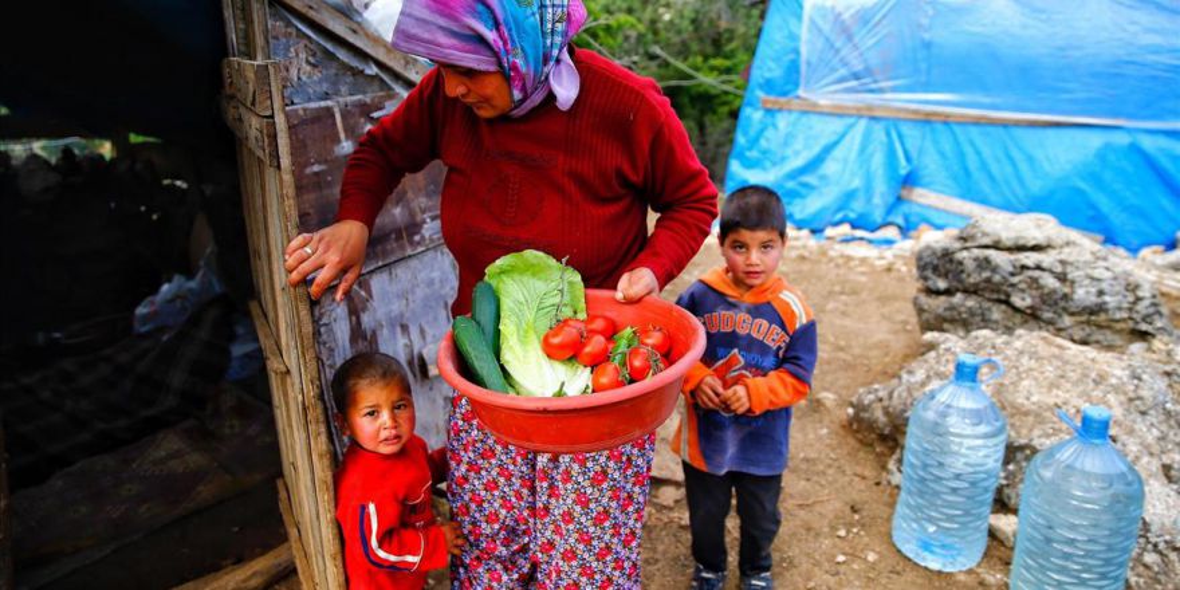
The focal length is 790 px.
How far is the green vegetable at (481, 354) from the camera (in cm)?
191.4
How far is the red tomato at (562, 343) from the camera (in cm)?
198.1
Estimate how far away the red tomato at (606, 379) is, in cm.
188.7
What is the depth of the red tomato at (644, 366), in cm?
191.2
